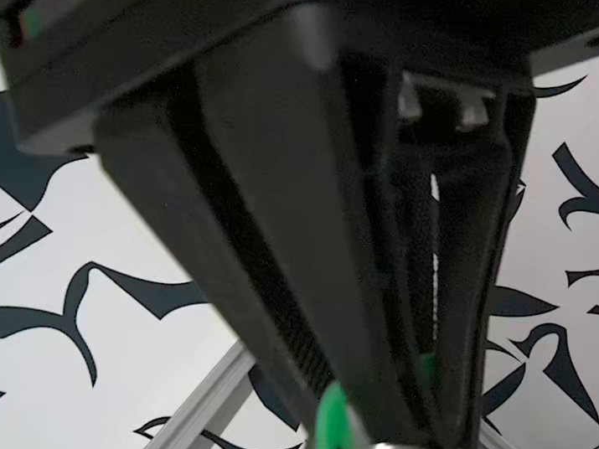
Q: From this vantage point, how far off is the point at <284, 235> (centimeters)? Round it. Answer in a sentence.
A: The point at <284, 235> is at a depth of 8cm.
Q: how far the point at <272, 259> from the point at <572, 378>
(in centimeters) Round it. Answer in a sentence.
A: The real-world distance between the point at <272, 259> and the point at <572, 378> is approximately 69cm.
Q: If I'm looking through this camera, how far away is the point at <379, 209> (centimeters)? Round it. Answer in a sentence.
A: In camera coordinates, the point at <379, 209> has a depth of 8cm.
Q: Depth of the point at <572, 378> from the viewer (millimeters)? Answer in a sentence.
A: The depth of the point at <572, 378> is 659mm.
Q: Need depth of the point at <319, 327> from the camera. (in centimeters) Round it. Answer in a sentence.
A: The camera sees the point at <319, 327> at a depth of 8cm.
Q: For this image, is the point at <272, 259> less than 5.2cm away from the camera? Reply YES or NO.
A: NO
